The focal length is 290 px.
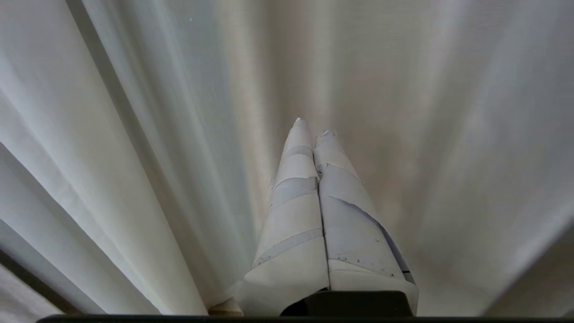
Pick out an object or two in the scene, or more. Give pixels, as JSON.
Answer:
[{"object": "curtains", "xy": [426, 112]}]

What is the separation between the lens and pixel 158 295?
22.69 inches

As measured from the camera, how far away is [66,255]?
528mm
